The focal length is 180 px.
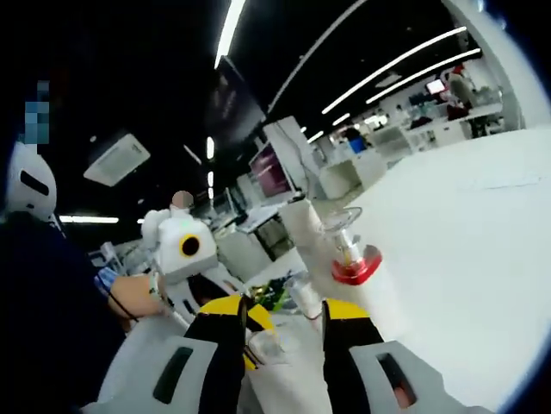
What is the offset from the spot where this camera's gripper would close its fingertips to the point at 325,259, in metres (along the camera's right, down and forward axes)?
(0.024, -0.015, 0.031)

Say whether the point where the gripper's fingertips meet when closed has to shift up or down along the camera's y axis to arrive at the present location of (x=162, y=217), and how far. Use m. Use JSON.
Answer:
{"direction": "up", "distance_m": 0.052}

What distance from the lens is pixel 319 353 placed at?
188mm

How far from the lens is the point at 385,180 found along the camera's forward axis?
28.82 inches

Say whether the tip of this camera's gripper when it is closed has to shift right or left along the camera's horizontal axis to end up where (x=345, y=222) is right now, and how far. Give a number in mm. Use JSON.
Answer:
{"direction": "right", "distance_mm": 31}

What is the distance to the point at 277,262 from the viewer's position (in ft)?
1.851

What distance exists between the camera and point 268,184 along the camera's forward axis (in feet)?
2.952

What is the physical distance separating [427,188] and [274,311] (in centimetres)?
53.4

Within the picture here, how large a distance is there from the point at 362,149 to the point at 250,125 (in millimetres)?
2692

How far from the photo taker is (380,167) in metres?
2.492

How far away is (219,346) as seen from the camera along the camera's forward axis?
5.8 centimetres

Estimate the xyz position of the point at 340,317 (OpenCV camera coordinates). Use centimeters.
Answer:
(2.6, 4.9, 7.4)

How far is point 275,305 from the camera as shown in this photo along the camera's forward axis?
34.6 centimetres

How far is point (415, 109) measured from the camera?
328.8 cm

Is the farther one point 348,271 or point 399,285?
point 399,285

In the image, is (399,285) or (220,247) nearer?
(399,285)

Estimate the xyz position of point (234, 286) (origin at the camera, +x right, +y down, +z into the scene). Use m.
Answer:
(-0.060, 0.084, 0.196)

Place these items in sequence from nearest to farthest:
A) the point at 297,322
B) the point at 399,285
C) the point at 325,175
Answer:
the point at 399,285, the point at 297,322, the point at 325,175

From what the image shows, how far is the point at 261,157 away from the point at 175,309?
30.42 inches

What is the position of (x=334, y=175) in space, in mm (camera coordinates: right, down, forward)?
(946, -766, 3411)

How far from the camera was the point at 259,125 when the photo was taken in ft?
1.959

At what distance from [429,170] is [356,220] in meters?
0.385

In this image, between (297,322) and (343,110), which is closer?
(297,322)

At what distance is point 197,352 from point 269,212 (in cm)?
66.7

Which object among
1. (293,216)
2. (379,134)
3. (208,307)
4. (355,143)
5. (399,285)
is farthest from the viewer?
(355,143)

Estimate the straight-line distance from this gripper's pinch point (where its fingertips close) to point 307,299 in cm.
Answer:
4.3

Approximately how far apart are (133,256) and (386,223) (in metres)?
5.136
